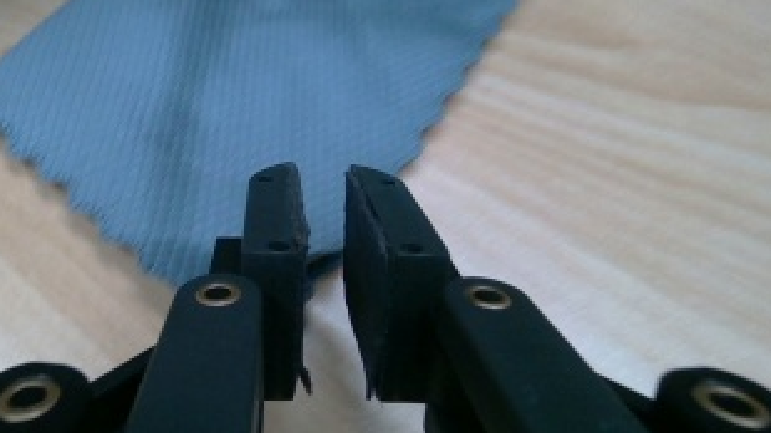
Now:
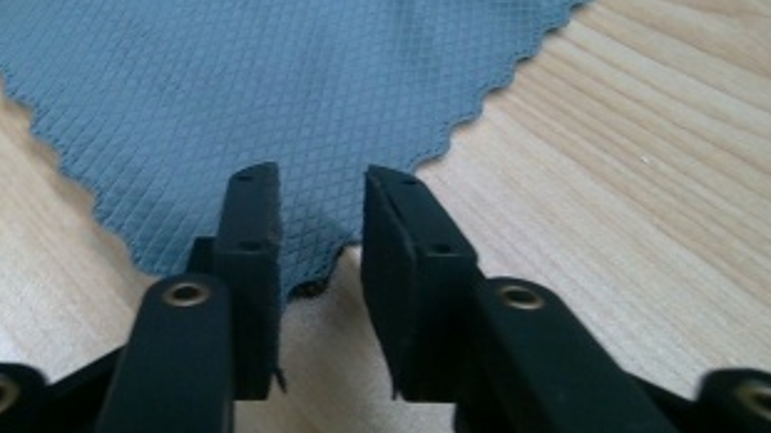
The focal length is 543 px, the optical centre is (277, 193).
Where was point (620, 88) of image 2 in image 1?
[525, 123]
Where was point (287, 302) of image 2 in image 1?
hidden
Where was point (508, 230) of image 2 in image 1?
hidden
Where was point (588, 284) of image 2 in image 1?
hidden
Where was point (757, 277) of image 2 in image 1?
[668, 275]
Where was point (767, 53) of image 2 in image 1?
[651, 76]
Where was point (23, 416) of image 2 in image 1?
on the gripper
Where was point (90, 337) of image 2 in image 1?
hidden
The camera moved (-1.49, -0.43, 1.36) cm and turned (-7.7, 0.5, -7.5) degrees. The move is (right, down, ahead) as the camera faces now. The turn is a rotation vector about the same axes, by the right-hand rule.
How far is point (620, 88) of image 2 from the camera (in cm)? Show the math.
Match in image 1: (525, 123)
Lens distortion: small
With the camera's turn undone = (525, 123) rotated by (7.7, -0.5, 7.5) degrees = (537, 81)
Parallax in x = 537 - 620 = -83 px
Pixels from centre = 537 - 277 = 260 px
Depth = (focal length * move right - pixels from centre * move ahead) / parallax = (543 * (-1.49) - 260 * 1.36) / (-83) = (-809.07 - 353.6) / (-83) = -1162.67 / (-83) = 14.0 cm
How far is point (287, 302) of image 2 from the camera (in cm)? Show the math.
Match in image 1: hidden, so can't triangulate
Depth by eye ~ 10.9 cm
